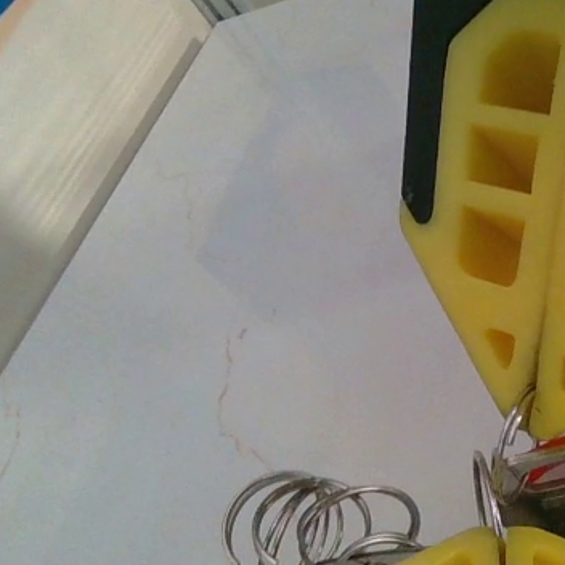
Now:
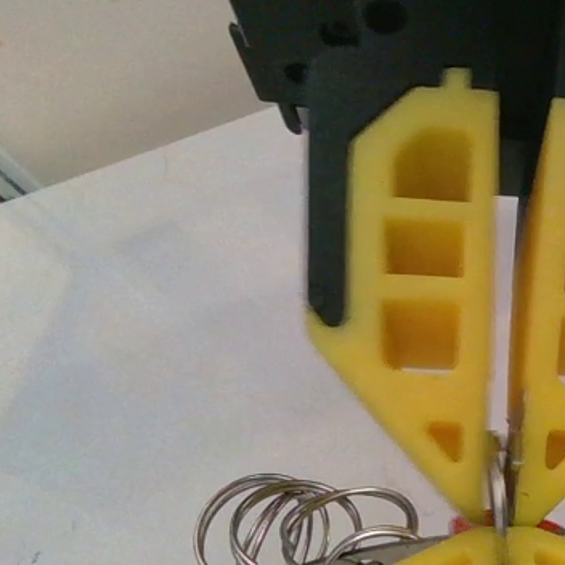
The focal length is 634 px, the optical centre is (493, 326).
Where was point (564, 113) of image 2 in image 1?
moved
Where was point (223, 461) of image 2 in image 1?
[408, 275]
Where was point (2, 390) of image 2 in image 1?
[216, 191]
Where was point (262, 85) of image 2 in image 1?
moved
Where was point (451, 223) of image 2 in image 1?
moved
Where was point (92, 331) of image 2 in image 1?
[293, 147]
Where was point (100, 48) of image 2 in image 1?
out of view
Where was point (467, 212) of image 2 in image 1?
moved
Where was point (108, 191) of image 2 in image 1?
[312, 18]
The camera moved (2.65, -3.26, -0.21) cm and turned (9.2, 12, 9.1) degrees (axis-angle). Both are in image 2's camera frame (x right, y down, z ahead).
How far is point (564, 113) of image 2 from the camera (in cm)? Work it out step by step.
Same point in image 1: it moved, so can't triangulate
Estimated depth ≈ 8.9 cm
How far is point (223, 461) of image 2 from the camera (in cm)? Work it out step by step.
Same point in image 1: (408, 275)
Lens distortion: small
Corrected for the turn = (408, 275) rotated by (-9.2, -12, -9.1) degrees = (268, 403)
Disparity in y = 403 − 461 = -58 px
Pixels from centre = 403 − 326 = 77 px
Depth = (focal length × move down − pixels from centre × move ahead) / disparity = (634 × (-3.26) − 77 × (-0.21)) / (-58) = (-2066.84 − (-16.17)) / (-58) = -2050.67 / (-58) = 35.4 cm
